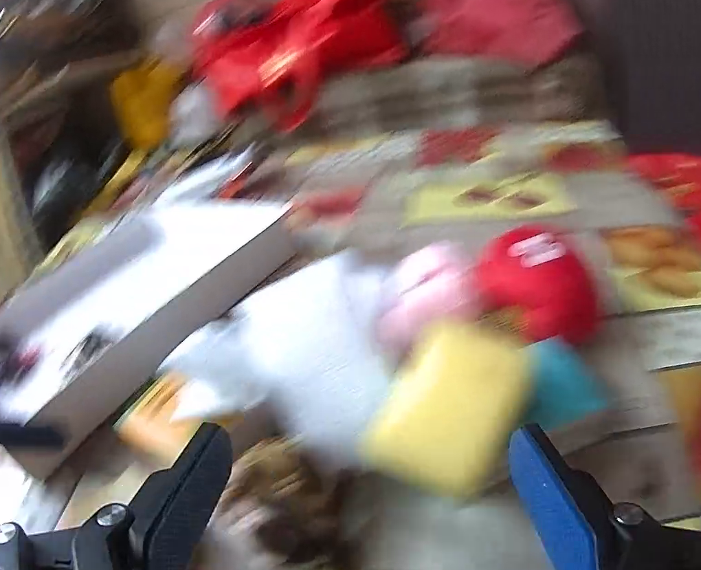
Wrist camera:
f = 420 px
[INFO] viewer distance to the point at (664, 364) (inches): 7.0
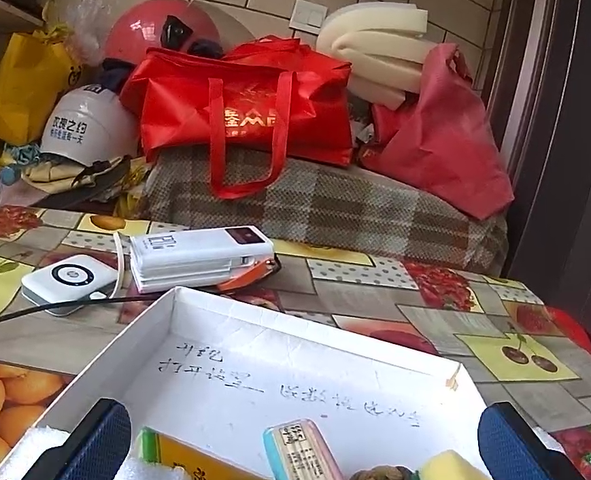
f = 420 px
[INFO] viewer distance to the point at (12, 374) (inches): 8.8
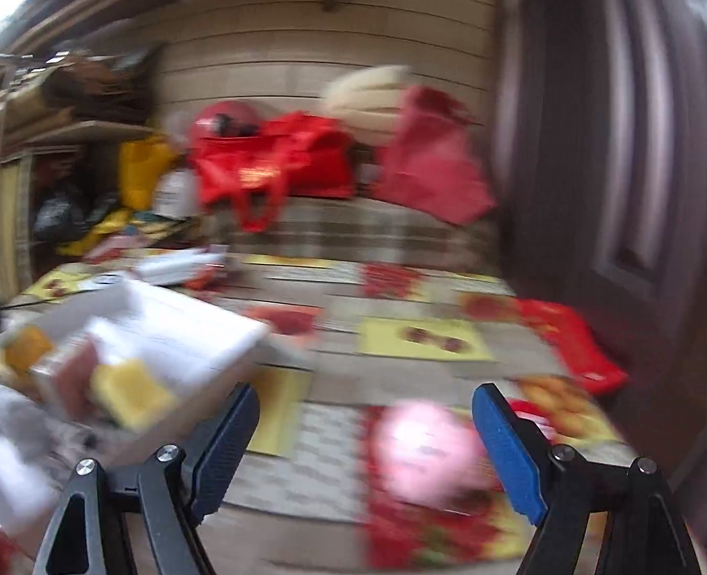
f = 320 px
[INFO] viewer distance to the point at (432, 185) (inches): 27.0
